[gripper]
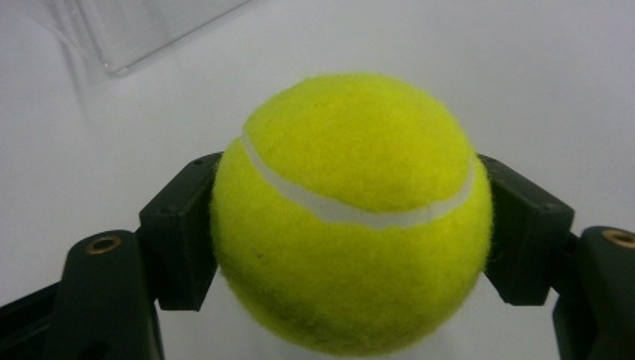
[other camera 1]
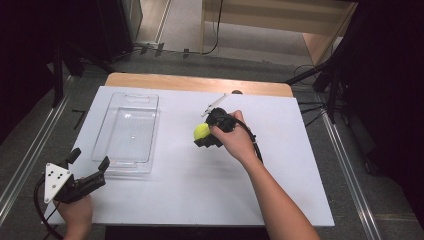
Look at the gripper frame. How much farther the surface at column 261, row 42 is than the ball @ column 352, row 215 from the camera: 15 cm.
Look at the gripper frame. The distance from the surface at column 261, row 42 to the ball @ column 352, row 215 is 18 cm.
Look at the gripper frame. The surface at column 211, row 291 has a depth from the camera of 18 cm.
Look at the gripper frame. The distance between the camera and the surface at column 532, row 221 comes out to 7 cm.
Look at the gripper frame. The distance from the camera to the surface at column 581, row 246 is 7 cm.
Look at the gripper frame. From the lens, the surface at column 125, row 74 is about 21 cm away.
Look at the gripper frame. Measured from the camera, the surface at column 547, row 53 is 18 cm away.
